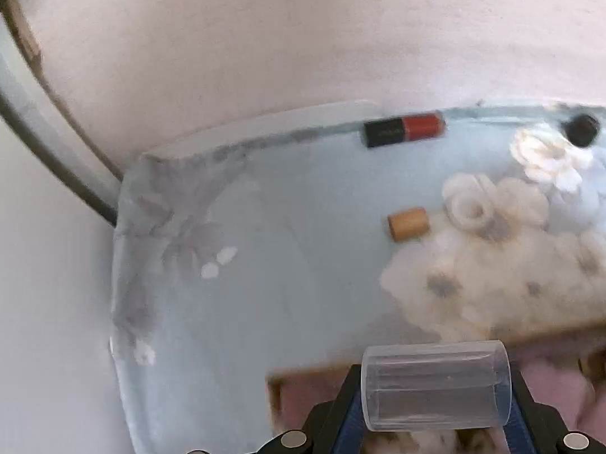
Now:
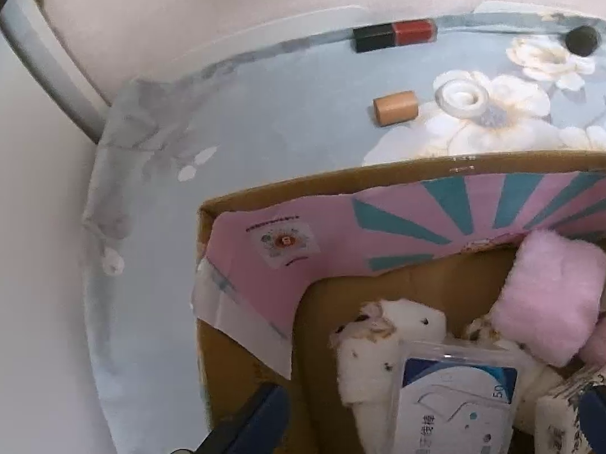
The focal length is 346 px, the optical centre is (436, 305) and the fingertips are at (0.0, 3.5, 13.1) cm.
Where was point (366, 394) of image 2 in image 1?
out of view
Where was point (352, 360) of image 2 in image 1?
out of view
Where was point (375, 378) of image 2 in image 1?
out of view
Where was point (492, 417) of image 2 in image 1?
out of view
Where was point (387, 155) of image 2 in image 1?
[401, 273]
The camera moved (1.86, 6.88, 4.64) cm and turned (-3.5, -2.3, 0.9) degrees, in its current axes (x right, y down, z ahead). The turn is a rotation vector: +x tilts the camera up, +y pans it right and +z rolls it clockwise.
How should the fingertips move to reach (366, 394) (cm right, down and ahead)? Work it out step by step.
In image 1: out of view, so can't triangulate
Estimated depth ≈ 17.3 cm
Right of the camera ≈ -3.6 cm
Down from the camera ≈ 4.6 cm
Offset = (right, down, depth) − fingertips = (-3.6, 4.6, 17.3) − (0.0, 3.5, 13.1) = (-3.6, 1.1, 4.2) cm
Between the fingers? no
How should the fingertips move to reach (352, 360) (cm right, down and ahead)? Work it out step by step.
In image 1: out of view, so can't triangulate
Estimated depth ≈ 17.7 cm
Right of the camera = (x − centre x) × depth ÷ focal length = (352 − 436) × 17.7 ÷ 346 = -4.3 cm
Down from the camera = (y − centre y) × depth ÷ focal length = (360 − 305) × 17.7 ÷ 346 = 2.8 cm
Offset = (right, down, depth) − fingertips = (-4.3, 2.8, 17.7) − (0.0, 3.5, 13.1) = (-4.3, -0.7, 4.6) cm
Between the fingers? no
